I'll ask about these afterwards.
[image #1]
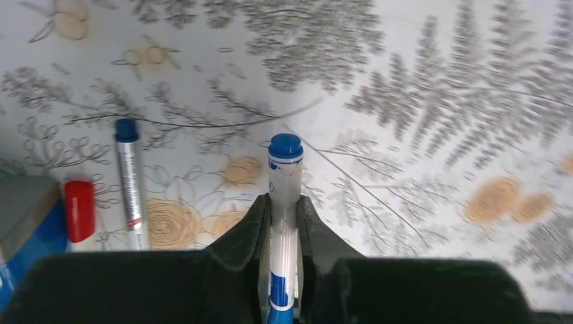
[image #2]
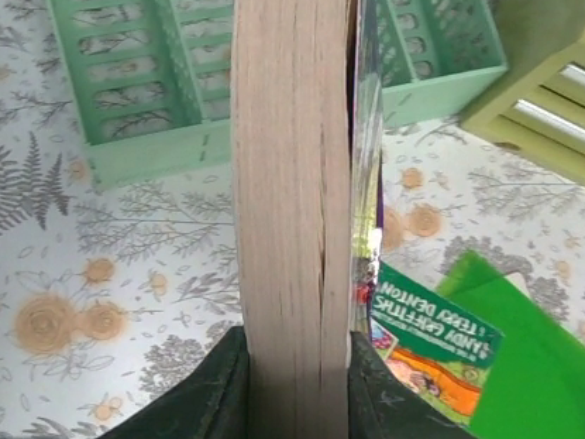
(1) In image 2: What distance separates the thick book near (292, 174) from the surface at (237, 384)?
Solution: Approx. 0.040 metres.
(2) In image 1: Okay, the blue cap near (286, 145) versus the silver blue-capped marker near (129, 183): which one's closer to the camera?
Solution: The blue cap.
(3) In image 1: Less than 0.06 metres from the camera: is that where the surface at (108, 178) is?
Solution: Nope.
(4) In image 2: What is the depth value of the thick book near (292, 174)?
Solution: Approx. 0.115 metres.
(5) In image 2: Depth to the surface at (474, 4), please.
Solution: Approx. 0.500 metres.
